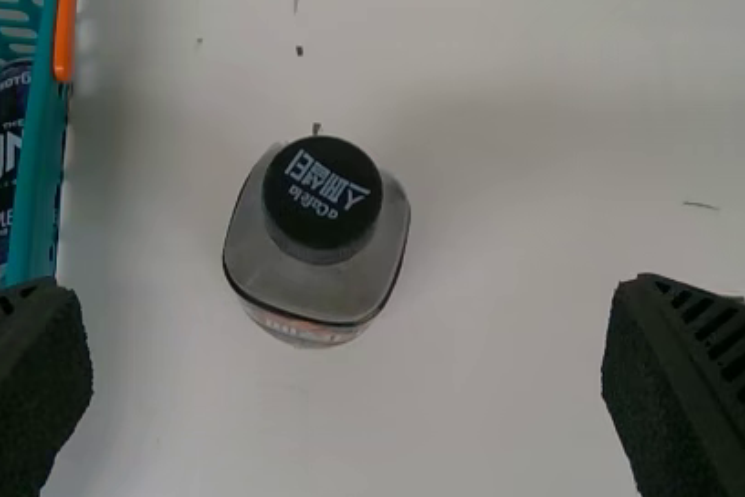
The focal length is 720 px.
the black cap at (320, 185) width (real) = 3.6 centimeters.
